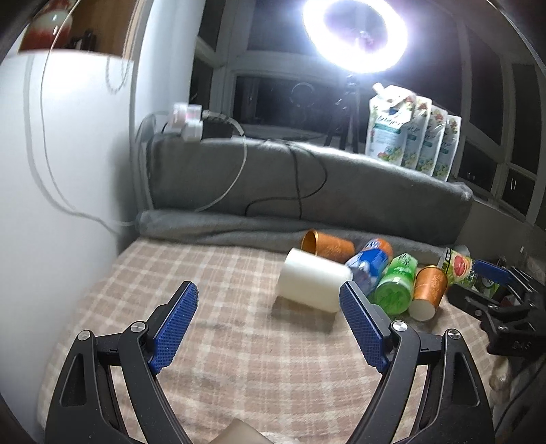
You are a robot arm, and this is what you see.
Any idea how far pixel (x=133, y=293) is from pixel (x=261, y=82)?
A: 0.52 metres
B: 0.11 metres
C: 1.12 metres
D: 0.24 metres
Answer: C
Please verify whether the lens is less than 0.2 metres from pixel (x=211, y=150).
A: No
B: Yes
Answer: A
Guess how far pixel (x=151, y=324) is from the lens.
A: 0.04 metres
B: 0.07 metres
C: 0.02 metres
D: 0.01 metres
Answer: B
Pixel (x=223, y=214) is how far from the camera?
A: 0.41 metres
B: 0.86 metres
C: 0.59 metres
Answer: A
Which is nearer to the camera, would you say: pixel (x=261, y=82) or pixel (x=133, y=293)?
A: pixel (x=261, y=82)
B: pixel (x=133, y=293)
Answer: B
Let me know the depth of pixel (x=283, y=230).
A: 0.41 metres
B: 0.23 metres
Answer: A
What's the camera depth reading for pixel (x=428, y=270)?
A: 0.29 metres
B: 0.41 metres
Answer: A
